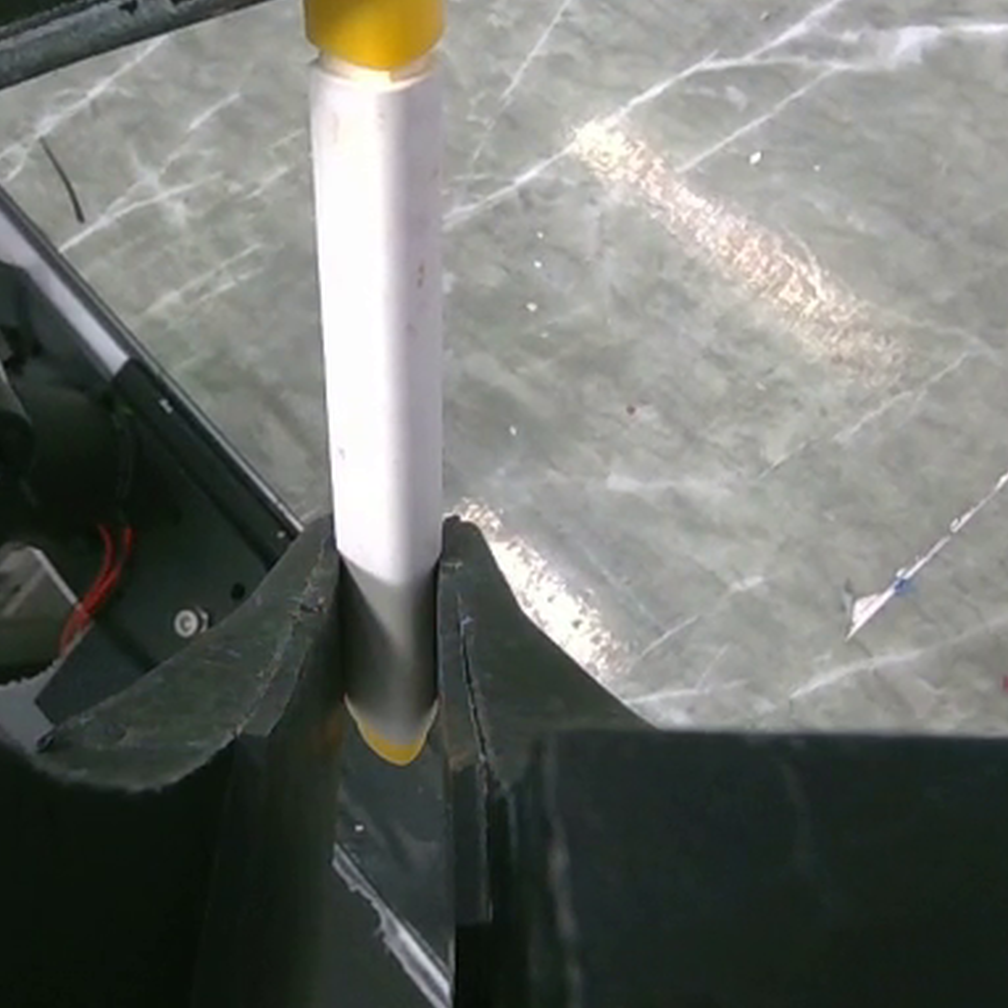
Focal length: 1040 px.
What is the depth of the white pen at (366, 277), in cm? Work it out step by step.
Actual size ≈ 1.2 cm
Endpoints: (319, 277), (440, 277)
Apparent size = 440 - 319 = 121 px
Depth = focal length * actual size / apparent size = 1040 * 1.2 / 121 = 10.3 cm
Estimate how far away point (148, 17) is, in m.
0.09
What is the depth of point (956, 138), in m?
0.32
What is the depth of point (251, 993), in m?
0.07
